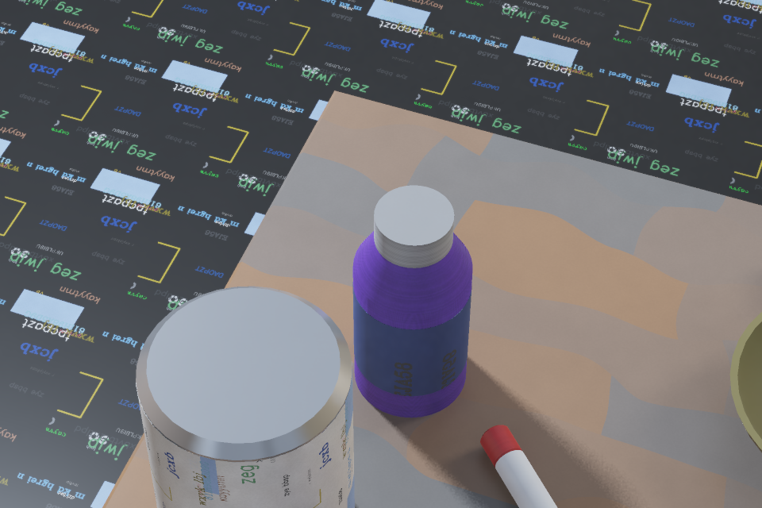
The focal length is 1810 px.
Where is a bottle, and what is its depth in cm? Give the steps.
Position in the image: (411, 305)
Edge pixels: (353, 301), (470, 301)
Apparent size = 470 − 353 = 117 px
Physical size ≈ 4.5 cm
Depth = focal length × physical size / apparent size = 1810 × 4.5 / 117 = 69.6 cm
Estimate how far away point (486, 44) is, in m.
1.90
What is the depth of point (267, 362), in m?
0.62
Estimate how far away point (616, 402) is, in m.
0.74
